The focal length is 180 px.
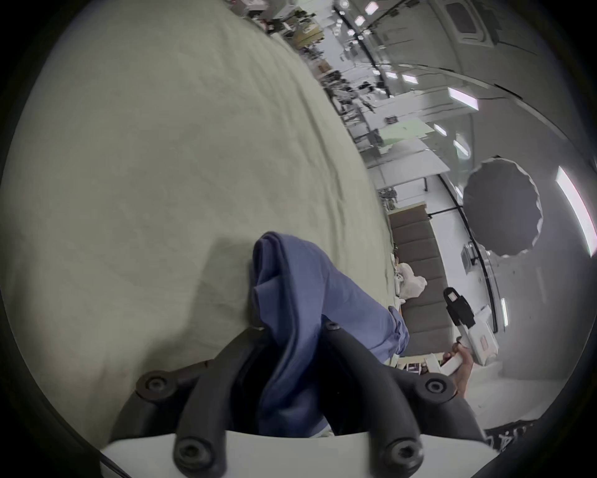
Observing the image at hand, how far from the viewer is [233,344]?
7.0cm

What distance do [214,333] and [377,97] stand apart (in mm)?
6942

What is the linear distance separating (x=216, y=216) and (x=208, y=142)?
0.164 feet

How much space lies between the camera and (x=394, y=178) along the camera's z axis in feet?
9.05

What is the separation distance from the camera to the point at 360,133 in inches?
168.78

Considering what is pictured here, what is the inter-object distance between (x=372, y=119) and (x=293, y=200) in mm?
6074

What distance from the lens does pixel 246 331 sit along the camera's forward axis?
0.268 ft

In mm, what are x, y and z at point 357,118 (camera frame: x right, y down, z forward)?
(1401, -2895, 3418)

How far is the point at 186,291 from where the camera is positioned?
0.07 m

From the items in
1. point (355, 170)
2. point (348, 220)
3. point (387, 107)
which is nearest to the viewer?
point (348, 220)

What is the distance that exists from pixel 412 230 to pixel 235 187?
143.3cm

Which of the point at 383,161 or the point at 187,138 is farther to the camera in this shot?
the point at 383,161

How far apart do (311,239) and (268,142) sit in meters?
0.10

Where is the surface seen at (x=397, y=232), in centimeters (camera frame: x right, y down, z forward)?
(78.8, -5.2, 127.1)

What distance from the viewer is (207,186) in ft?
0.28

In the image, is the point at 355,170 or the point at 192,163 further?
the point at 355,170

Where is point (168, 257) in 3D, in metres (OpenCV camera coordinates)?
(-0.055, 0.008, 0.061)

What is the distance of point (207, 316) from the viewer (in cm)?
7.0

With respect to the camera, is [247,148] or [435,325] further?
[435,325]

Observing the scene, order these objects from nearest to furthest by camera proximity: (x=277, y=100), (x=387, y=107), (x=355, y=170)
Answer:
(x=277, y=100) → (x=355, y=170) → (x=387, y=107)

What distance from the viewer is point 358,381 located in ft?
0.16

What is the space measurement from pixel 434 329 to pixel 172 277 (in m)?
1.24

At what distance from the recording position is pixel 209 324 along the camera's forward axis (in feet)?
0.23
